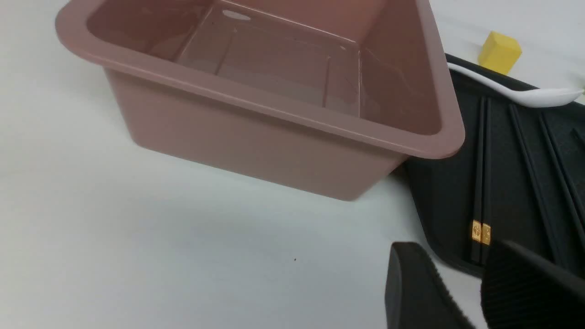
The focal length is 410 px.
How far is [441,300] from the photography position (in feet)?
0.287

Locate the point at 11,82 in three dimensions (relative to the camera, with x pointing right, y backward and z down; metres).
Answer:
(-0.199, -0.291, -0.061)

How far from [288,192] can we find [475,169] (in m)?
0.178

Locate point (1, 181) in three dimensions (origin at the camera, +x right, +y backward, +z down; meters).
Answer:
(-0.168, -0.237, 0.007)

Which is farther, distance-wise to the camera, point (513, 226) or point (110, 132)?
point (513, 226)

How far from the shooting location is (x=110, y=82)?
0.222 meters

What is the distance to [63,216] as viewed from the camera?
0.234 meters

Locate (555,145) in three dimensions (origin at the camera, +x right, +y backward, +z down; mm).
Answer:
(263, -417, -24)

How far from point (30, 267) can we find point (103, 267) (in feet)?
0.111

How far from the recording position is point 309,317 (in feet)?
0.766

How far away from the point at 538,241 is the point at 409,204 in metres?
0.104

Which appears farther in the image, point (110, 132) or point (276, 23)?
point (276, 23)

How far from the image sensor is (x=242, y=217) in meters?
0.267

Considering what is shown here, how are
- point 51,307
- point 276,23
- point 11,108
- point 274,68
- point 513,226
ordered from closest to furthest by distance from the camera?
point 51,307, point 11,108, point 513,226, point 274,68, point 276,23

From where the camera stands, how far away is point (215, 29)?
0.412 metres

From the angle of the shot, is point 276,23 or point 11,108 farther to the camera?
point 276,23

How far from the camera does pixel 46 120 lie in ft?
0.907

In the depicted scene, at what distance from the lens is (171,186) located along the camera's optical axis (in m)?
0.268

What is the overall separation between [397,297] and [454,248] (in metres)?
0.212

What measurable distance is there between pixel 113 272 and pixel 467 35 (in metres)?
0.559

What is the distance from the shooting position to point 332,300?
0.803 ft

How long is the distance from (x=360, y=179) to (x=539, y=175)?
21.2 cm

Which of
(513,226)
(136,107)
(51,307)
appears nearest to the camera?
(51,307)
